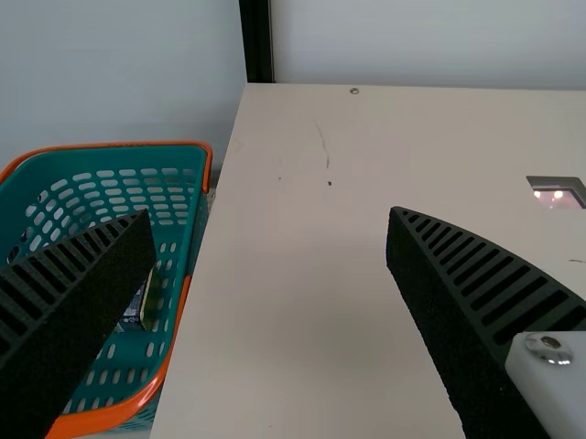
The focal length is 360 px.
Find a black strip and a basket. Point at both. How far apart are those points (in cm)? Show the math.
Black strip: pixel (261, 23), depth: about 50.1 cm
Basket: pixel (59, 191), depth: about 54.5 cm
Difference in the image plane: about 39.2 cm
Depth difference = 54.5 - 50.1 = 4.4 cm
Straight-line distance = sqrt(difference in the image plane^2 + depth difference^2) = sqrt(39.2^2 + 4.4^2) = 39.4 cm
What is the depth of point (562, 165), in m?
0.425
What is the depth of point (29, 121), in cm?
68.7
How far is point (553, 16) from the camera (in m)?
0.504
